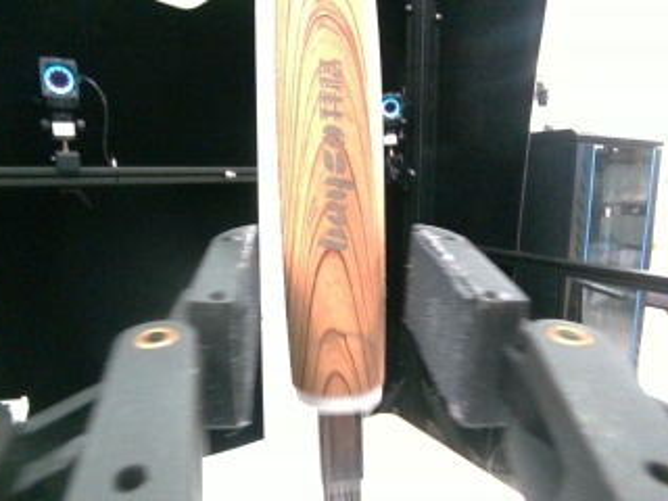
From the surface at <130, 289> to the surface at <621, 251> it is 1541 millimeters.
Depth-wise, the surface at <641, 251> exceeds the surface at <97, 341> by 600 millimeters.
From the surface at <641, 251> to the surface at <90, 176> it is 1774 millimeters.
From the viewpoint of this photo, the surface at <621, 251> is 1567 millimeters away.
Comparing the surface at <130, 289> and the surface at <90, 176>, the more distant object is the surface at <130, 289>.
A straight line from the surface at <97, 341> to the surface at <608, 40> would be 3576 millimeters long.
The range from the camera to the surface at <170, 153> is 1095 millimeters.
